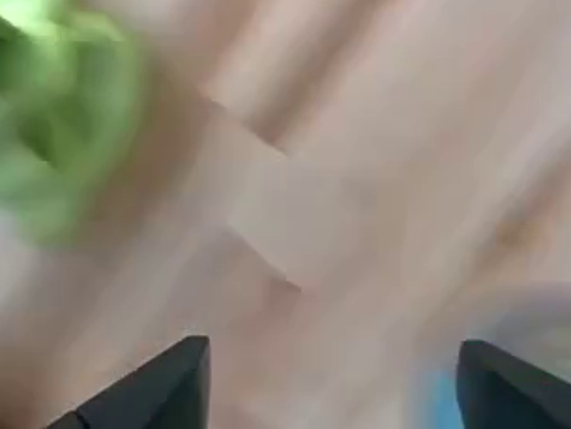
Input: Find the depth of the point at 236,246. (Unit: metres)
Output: 0.269
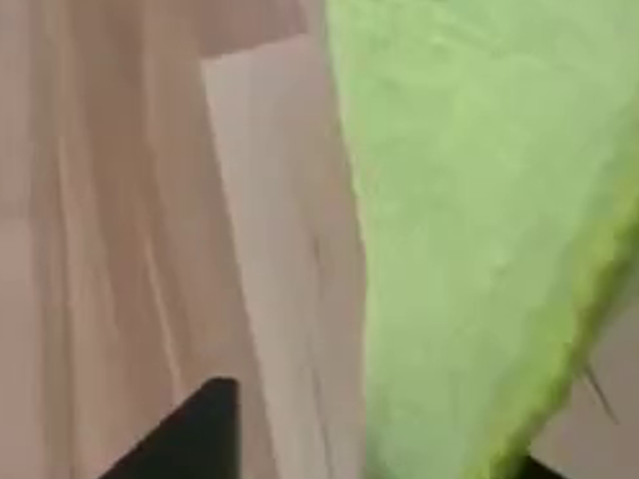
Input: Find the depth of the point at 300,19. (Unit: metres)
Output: 0.235
